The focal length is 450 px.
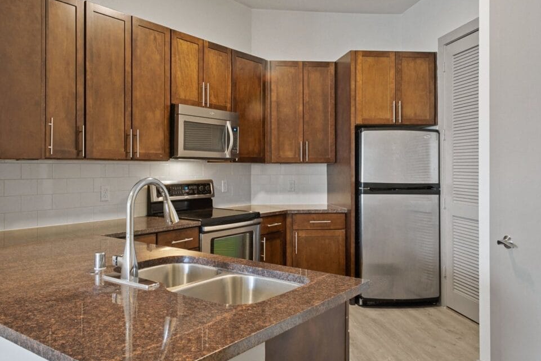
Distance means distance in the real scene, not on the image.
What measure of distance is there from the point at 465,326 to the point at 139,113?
2984mm

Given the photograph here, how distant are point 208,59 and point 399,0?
6.85 feet

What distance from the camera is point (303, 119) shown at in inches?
173

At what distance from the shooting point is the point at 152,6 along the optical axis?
11.7 feet

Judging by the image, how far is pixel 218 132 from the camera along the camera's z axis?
12.0 ft

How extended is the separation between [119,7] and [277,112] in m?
1.72

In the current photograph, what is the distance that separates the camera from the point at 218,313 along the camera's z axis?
42.9 inches

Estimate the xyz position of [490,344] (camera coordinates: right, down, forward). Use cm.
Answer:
(117, 87, 247)

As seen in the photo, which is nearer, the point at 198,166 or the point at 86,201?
the point at 86,201

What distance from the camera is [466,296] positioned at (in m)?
3.84

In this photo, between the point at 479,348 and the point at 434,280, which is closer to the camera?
the point at 479,348

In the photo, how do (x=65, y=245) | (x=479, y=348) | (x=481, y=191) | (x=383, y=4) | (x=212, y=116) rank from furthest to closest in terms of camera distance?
(x=383, y=4) → (x=212, y=116) → (x=479, y=348) → (x=481, y=191) → (x=65, y=245)

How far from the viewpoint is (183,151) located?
331cm

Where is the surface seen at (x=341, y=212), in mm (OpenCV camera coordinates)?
(649, 293, 4143)

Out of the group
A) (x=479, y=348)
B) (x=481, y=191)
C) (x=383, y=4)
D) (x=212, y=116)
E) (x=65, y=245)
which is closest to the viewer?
(x=65, y=245)

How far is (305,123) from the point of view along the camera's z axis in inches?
173

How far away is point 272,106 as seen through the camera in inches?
170

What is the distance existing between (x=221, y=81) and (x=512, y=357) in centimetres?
278

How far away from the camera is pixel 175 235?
9.83 ft

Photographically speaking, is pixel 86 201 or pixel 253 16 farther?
pixel 253 16

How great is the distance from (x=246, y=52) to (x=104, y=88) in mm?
2080

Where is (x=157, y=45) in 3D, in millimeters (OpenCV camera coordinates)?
(-817, -978, 3162)

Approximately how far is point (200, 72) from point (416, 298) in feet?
8.95
